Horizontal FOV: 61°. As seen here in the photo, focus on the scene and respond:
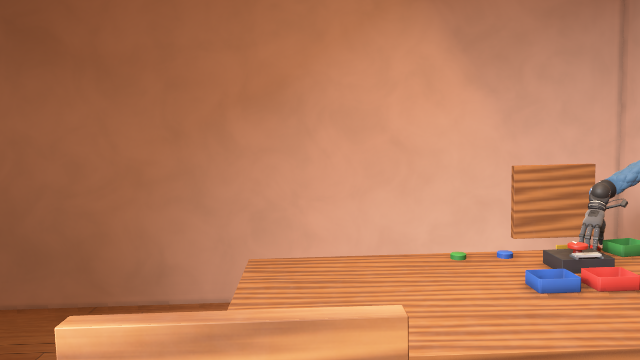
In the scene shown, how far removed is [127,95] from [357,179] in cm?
171.3

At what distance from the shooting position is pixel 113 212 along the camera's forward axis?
3.837 m

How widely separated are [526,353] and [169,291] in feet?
10.273

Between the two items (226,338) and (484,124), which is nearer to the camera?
(226,338)

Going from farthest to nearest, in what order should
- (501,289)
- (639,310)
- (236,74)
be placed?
(236,74), (501,289), (639,310)

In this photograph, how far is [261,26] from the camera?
3.738 m

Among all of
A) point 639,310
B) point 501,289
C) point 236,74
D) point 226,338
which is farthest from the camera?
point 236,74

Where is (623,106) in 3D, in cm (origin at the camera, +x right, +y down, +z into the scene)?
(215.4, -52.2, 383.6)

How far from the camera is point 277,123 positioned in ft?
12.490

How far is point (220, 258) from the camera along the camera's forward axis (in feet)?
12.765

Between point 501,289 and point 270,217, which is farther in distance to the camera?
point 270,217

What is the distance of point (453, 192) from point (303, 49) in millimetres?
1473

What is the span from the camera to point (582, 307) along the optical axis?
1.496m

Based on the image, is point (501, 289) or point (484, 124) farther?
point (484, 124)

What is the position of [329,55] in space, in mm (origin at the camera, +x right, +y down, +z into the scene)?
(66, -869, 3770)

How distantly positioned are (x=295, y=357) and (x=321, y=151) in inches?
127.70

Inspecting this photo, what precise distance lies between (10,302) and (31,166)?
999mm

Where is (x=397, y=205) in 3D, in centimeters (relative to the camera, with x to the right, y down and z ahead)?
(55.8, 18.3, 388.8)

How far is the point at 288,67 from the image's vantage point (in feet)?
12.372

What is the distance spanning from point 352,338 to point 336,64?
10.870ft

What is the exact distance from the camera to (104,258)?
386.8 centimetres

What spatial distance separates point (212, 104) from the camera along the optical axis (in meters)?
3.782

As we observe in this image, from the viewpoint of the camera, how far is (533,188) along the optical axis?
2.641m
